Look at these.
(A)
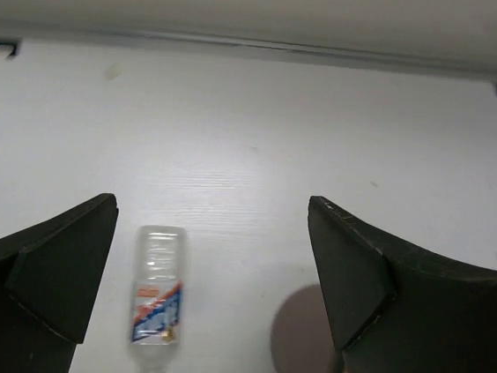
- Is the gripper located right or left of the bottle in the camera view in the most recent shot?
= right
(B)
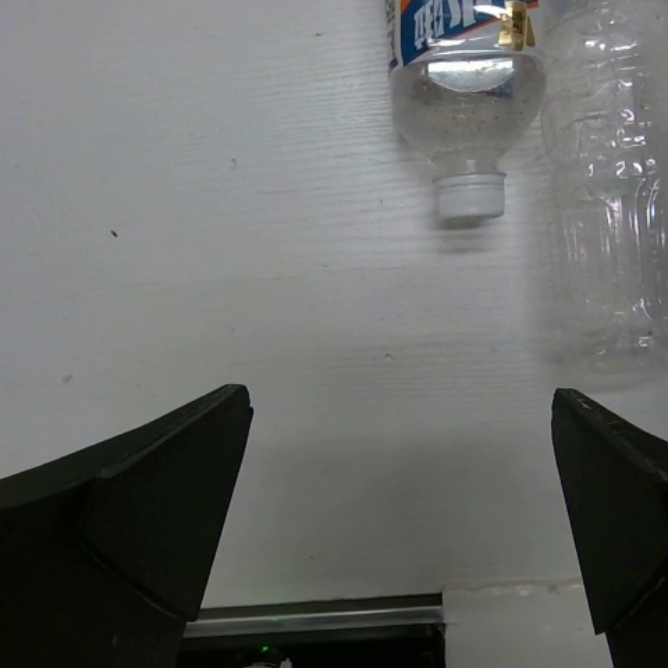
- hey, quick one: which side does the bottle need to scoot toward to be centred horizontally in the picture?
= left
